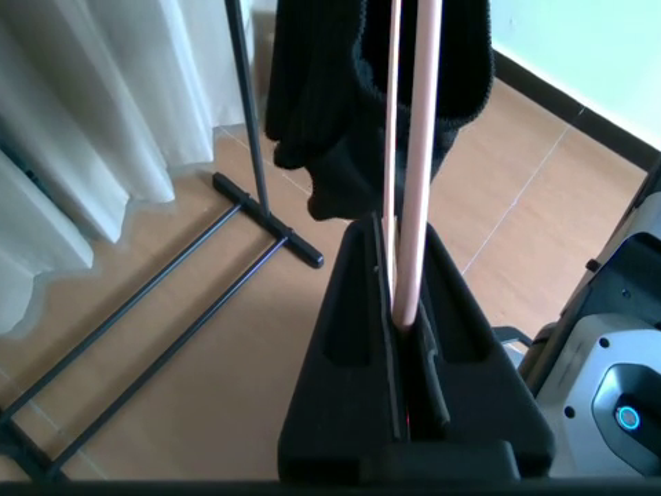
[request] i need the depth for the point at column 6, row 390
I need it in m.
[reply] Its depth is about 1.019 metres.
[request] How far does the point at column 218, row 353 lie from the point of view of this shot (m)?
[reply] That's 1.066 metres.
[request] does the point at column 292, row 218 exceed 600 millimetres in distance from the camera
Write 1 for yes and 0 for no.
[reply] 1
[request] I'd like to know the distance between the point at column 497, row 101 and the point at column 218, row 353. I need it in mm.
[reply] Roughly 1167 millimetres in a straight line.
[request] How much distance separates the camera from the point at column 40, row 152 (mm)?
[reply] 852 millimetres from the camera.
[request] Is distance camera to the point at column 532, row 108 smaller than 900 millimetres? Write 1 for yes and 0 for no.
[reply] 0
